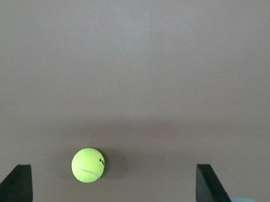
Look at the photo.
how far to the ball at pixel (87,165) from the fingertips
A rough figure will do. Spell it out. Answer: Thirty-nine centimetres.
